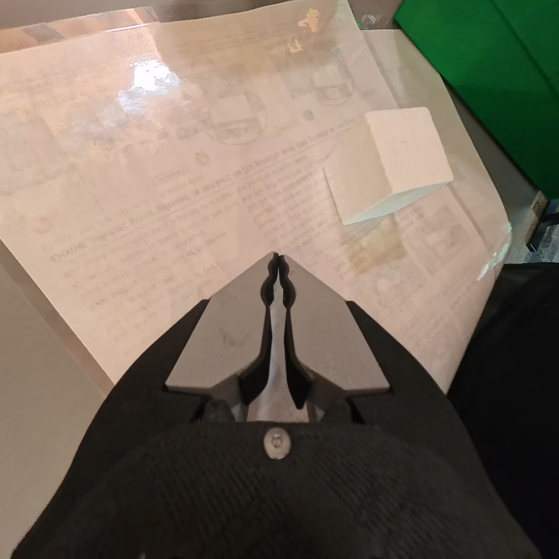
The z-distance from the camera to the point at 51,392 is 10.9 centimeters.
The z-distance from the camera to the point at 340,334 is 8.1 centimeters.
The z-distance from the camera to the point at 98,501 is 4.2 centimeters.
The z-distance from the camera to the point at 481,403 is 17.5 centimeters.
The z-distance from the camera to the point at 258,35 is 16.2 centimeters.
The z-distance from the camera to the point at 109,360 is 11.8 centimeters.
